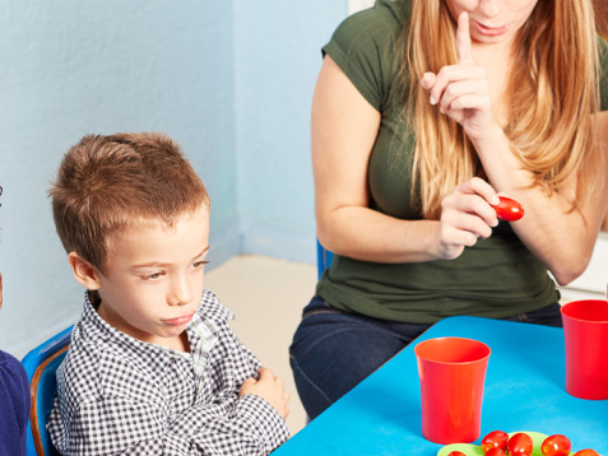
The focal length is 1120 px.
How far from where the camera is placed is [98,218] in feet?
4.61

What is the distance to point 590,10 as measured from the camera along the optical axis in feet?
5.92

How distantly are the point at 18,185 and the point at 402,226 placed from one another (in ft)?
4.85

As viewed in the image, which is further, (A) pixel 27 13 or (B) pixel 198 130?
(B) pixel 198 130

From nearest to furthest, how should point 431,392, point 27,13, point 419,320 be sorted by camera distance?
1. point 431,392
2. point 419,320
3. point 27,13

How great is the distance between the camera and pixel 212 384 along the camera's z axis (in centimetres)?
156

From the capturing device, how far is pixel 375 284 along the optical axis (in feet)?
6.27

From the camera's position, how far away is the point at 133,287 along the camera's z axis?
1.42 metres

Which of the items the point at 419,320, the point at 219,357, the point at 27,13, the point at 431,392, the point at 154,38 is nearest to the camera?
the point at 431,392

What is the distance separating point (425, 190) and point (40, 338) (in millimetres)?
1660

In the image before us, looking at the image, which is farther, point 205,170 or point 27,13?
point 205,170

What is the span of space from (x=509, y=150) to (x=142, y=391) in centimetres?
74

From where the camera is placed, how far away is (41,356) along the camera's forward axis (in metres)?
1.43

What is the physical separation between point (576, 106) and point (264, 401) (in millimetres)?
731

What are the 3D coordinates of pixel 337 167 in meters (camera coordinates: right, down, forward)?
(0.06, -0.10, 1.90)

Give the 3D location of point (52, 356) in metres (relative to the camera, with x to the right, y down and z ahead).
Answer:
(-0.31, 0.16, 1.45)

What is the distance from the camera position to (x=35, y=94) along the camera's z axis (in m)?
3.02

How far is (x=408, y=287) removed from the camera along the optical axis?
1.90 metres

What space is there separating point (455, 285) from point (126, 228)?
0.69 meters

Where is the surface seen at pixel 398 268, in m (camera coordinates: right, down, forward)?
(0.16, 0.07, 1.90)

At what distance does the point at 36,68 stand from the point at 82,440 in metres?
1.85

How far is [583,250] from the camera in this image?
188 cm

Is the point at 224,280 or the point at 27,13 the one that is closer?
the point at 27,13
